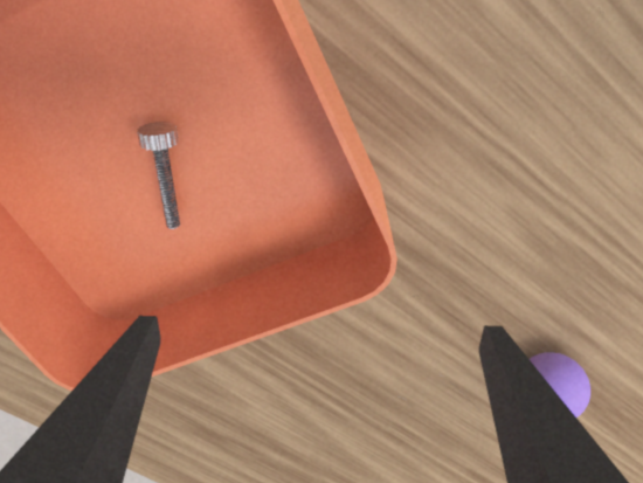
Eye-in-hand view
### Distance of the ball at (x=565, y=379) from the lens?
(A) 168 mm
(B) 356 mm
(B) 356 mm

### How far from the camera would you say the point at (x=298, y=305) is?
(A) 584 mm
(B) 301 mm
(B) 301 mm

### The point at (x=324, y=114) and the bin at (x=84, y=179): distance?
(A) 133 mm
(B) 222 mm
(A) 133 mm

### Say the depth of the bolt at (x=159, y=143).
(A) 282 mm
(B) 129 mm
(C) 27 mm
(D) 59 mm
(A) 282 mm

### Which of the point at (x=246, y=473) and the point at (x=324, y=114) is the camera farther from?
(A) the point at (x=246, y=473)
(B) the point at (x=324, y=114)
(A) the point at (x=246, y=473)

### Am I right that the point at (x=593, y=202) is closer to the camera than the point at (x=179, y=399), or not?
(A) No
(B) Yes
(B) Yes

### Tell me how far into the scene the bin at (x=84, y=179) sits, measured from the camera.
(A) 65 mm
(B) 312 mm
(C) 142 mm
(B) 312 mm

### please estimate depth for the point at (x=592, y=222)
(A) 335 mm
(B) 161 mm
(A) 335 mm

